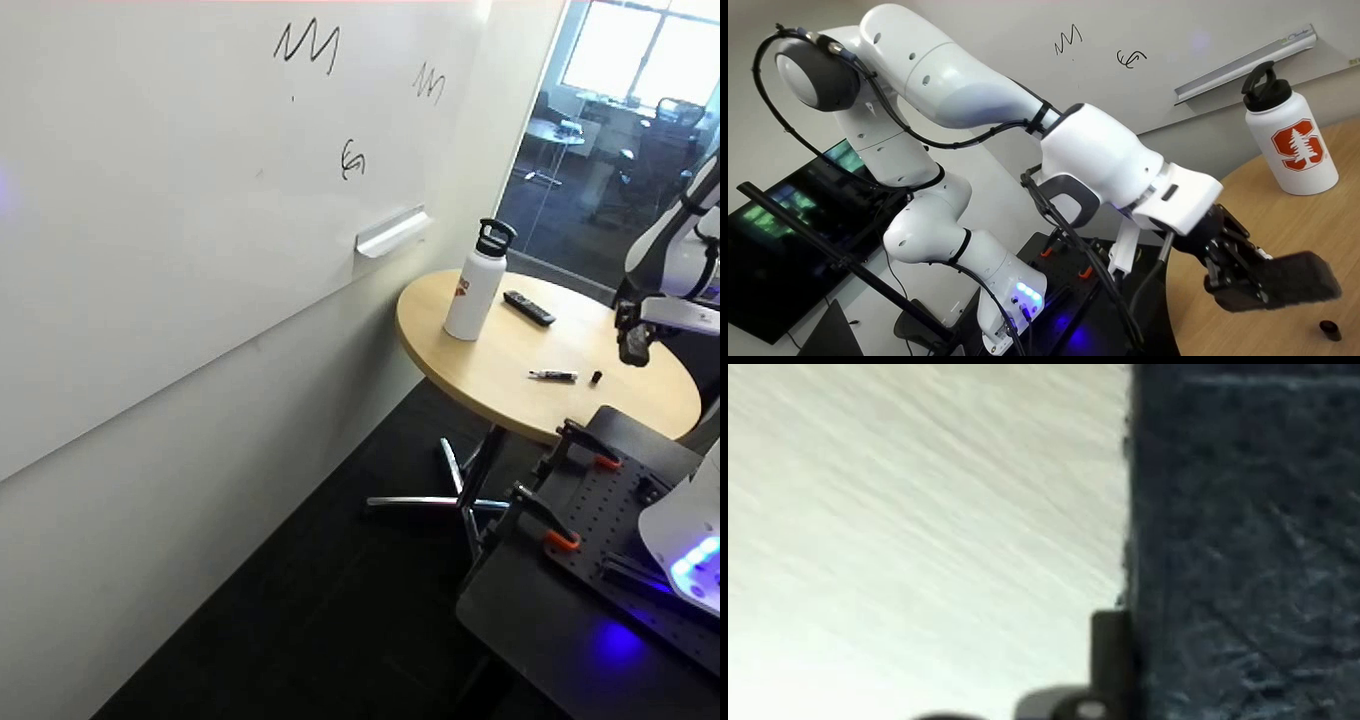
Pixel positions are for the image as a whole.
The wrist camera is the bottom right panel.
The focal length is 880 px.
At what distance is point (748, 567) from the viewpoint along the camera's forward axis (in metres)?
0.338

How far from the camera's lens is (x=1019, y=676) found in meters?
0.359

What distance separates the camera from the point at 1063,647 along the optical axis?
0.348m

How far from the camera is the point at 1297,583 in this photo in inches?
5.33

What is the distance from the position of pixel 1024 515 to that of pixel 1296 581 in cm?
18.4

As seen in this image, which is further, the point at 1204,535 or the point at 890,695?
the point at 890,695

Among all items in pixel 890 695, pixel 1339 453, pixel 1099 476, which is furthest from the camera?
pixel 890 695

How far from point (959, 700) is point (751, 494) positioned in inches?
4.70

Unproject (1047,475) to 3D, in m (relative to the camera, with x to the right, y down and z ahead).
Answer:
(0.001, -0.023, 0.302)

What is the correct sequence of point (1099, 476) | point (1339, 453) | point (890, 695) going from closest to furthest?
point (1339, 453), point (1099, 476), point (890, 695)

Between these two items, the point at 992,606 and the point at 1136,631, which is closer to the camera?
the point at 1136,631

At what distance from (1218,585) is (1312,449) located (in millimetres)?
26

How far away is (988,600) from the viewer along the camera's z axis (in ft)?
1.109

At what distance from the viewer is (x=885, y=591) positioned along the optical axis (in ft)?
1.114

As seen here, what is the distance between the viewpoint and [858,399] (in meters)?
0.292

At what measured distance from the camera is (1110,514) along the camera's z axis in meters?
0.309

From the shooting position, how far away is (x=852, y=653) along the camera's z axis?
360mm

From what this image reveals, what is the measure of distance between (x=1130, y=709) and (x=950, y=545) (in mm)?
204

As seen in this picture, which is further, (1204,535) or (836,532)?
(836,532)

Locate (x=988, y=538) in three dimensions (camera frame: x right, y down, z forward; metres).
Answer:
(-0.020, -0.001, 0.321)

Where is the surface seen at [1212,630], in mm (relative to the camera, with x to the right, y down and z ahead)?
(27, 14, 140)

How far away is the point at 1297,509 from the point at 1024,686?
0.245 meters
